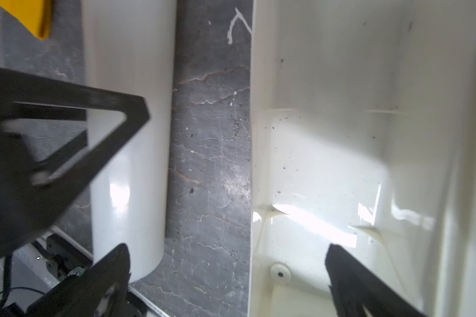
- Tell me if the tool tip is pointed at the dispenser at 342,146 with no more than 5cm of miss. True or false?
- false
